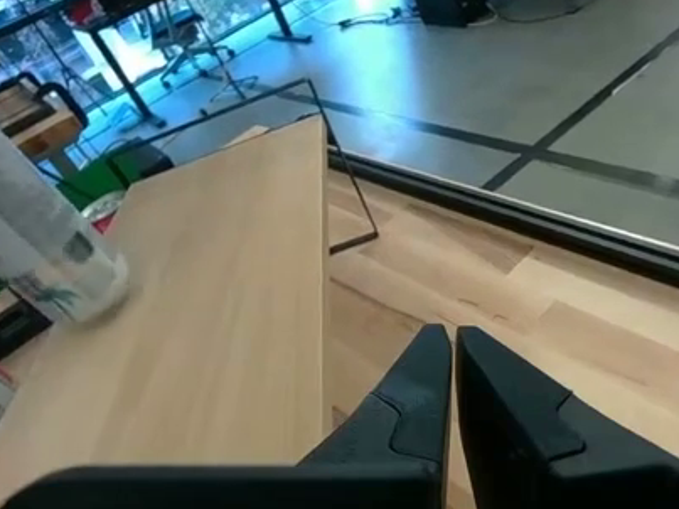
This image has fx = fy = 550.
find the forward offset of the can at (0, 182) from the fingertips along the gripper's axis Answer: 169 mm.
How far ahead, along the approach direction, is the plank at (196, 332) from the gripper fingers? Answer: 160 mm.
Which way is the can at (0, 182) from the gripper, left or right? Answer: Left.
gripper to the plank at (196, 332): go left or go right? Answer: Left.
